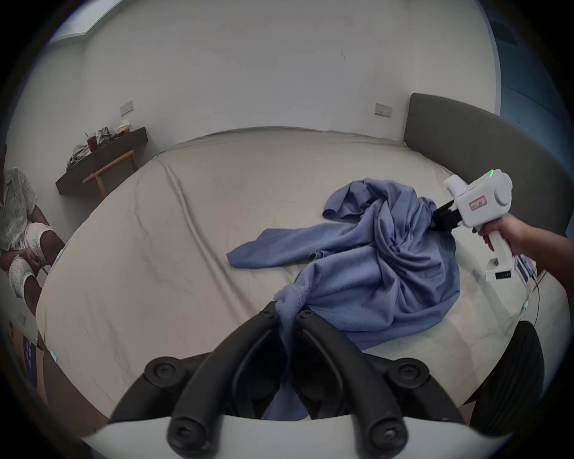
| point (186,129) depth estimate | 105.4 cm |
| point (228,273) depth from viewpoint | 24.1 cm |
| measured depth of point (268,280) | 23.4 cm |
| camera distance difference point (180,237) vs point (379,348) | 14.0 cm |
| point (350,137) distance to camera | 102.8 cm |
